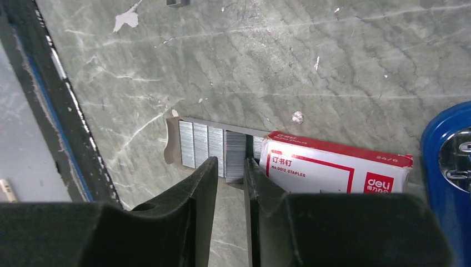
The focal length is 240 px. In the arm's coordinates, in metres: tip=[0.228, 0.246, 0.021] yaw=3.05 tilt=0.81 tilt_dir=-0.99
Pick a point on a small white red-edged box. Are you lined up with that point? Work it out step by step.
Small white red-edged box: pixel (311, 165)
Going straight down, the gripper lands at: (235, 159)
Gap right in the picture: about 0.051 m
Gap up in the picture: about 0.012 m, after correcting for the viewing angle (in raw pixels, the point is below the landing spot)
Picture right, in the arm's axes = (cos(yaw), sin(yaw)) = (cos(3.05), sin(3.05)) = (-0.996, 0.091)
Picture up, in the arm's axes = (-sin(yaw), cos(yaw)) = (-0.091, -0.996)
Move = gap right * picture right + gap up * picture up = 0.051 * (-0.996, 0.091) + 0.012 * (-0.091, -0.996) = (-0.052, -0.007) m
Goal = tip + move = (0.228, 0.246) + (-0.052, -0.007) = (0.176, 0.239) m
Distance to move = sqrt((-0.052)^2 + (-0.007)^2) = 0.052 m
Lined up (within 0.02 m)? 0.052 >= 0.02, so no
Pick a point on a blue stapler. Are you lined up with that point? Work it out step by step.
Blue stapler: pixel (445, 144)
Going straight down, the gripper lands at: (235, 159)
Gap right in the picture: about 0.100 m
Gap up in the picture: about 0.027 m
Picture right, in the arm's axes = (cos(yaw), sin(yaw)) = (cos(3.05), sin(3.05)) = (-0.996, 0.091)
Picture up, in the arm's axes = (-sin(yaw), cos(yaw)) = (-0.091, -0.996)
Move = gap right * picture right + gap up * picture up = 0.100 * (-0.996, 0.091) + 0.027 * (-0.091, -0.996) = (-0.102, -0.018) m
Goal = tip + move = (0.228, 0.246) + (-0.102, -0.018) = (0.126, 0.228) m
Distance to move = sqrt((-0.102)^2 + (-0.018)^2) = 0.104 m
Lined up (within 0.02 m)? 0.104 >= 0.02, so no
